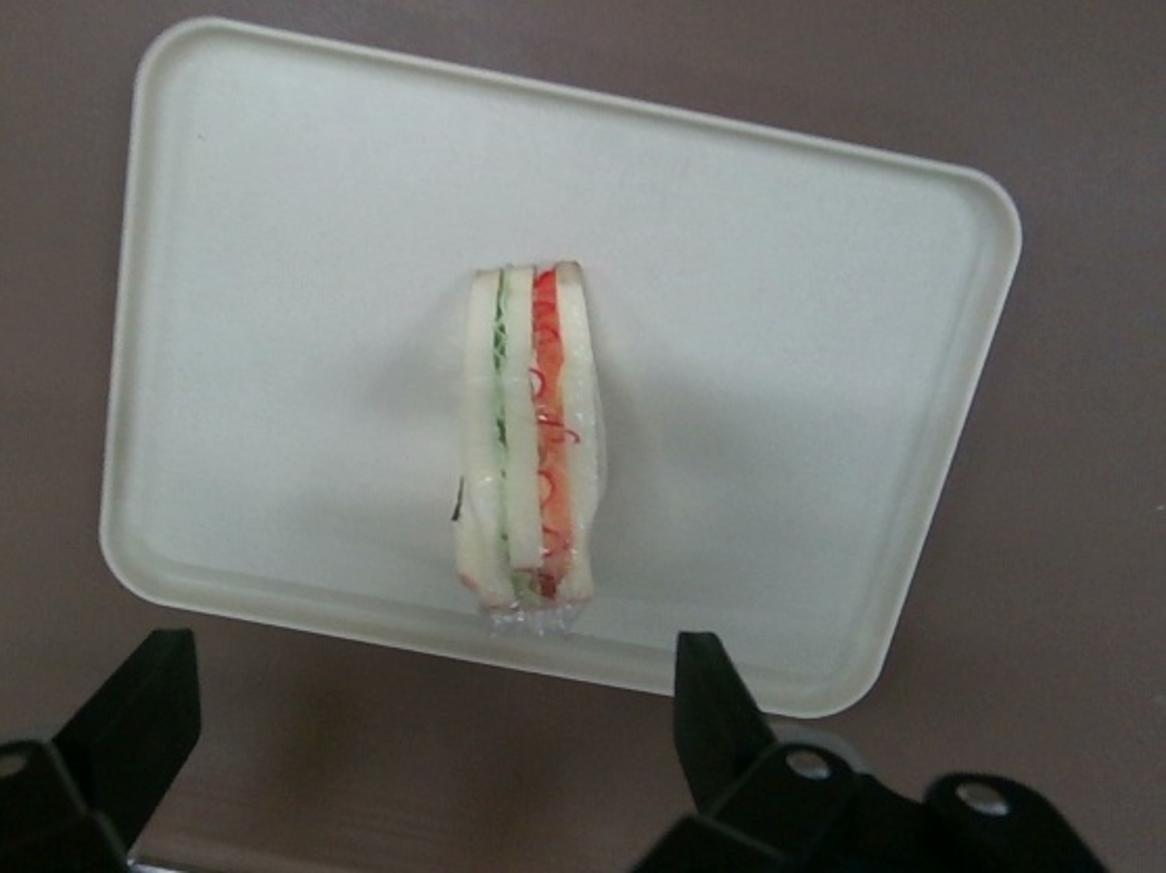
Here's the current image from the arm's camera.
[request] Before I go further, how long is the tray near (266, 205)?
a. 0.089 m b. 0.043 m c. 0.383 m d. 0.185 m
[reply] c.
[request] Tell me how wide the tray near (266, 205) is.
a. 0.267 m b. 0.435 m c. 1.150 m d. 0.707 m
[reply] a.
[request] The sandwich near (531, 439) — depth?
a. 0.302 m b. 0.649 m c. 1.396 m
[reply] a.
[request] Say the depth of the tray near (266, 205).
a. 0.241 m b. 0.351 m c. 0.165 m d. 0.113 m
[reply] b.
